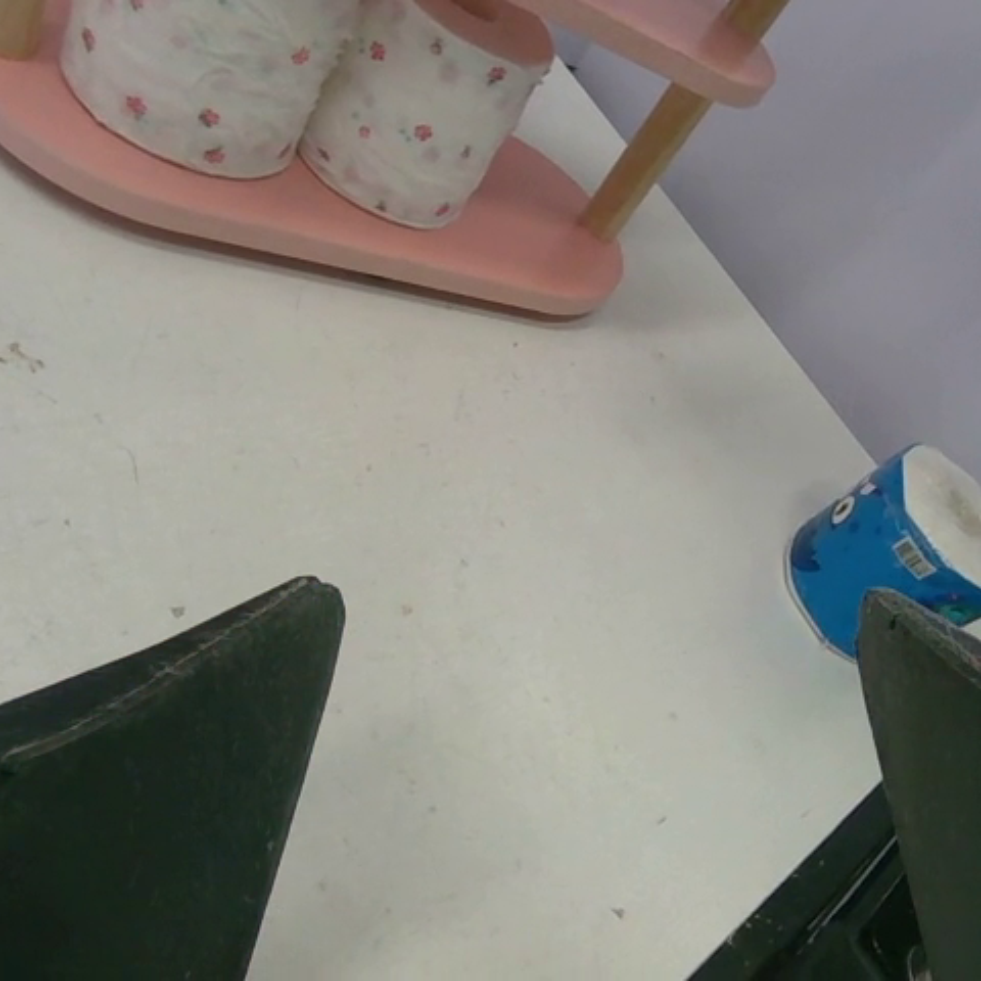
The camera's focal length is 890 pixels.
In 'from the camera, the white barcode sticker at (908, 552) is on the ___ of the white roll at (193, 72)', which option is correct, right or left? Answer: right
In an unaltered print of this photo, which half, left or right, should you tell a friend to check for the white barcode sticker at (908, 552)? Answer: right
